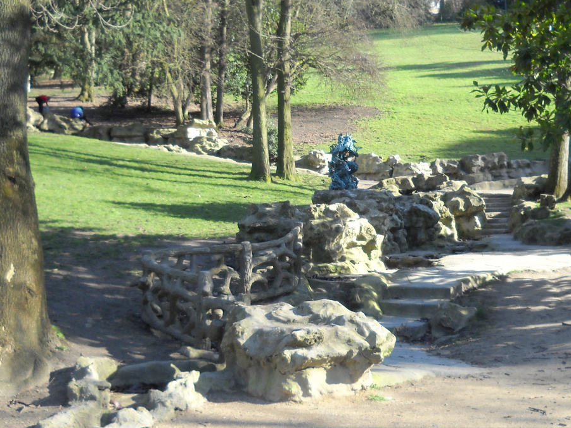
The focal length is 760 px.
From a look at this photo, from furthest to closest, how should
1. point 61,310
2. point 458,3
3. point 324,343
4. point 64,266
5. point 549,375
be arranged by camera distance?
1. point 458,3
2. point 64,266
3. point 61,310
4. point 549,375
5. point 324,343

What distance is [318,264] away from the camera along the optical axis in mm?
11184

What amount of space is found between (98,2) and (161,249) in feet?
22.4

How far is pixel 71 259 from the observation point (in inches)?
434

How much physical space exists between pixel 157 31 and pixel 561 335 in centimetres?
1848

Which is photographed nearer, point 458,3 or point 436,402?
point 436,402

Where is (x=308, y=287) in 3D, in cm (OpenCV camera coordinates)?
(31, 96, 983)

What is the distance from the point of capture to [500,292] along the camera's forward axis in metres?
10.5

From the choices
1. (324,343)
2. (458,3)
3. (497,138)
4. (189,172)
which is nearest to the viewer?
(324,343)

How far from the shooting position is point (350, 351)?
20.0ft

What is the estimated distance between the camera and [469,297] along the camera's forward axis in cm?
1032

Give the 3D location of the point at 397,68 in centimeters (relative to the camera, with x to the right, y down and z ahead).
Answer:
(753, -981, 5057)

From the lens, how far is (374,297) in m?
9.92

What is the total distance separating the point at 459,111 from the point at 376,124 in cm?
535

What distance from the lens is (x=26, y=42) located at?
23.4 feet

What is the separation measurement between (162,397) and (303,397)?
1095 millimetres

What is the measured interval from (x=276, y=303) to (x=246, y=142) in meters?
22.6

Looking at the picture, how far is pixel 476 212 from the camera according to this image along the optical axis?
16219mm

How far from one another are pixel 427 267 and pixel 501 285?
4.96 ft

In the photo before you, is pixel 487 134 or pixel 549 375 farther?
pixel 487 134

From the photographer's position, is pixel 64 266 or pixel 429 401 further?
pixel 64 266

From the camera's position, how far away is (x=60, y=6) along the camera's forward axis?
19.7 meters

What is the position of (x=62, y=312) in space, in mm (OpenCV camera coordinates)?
(-2552, 1130, 8813)
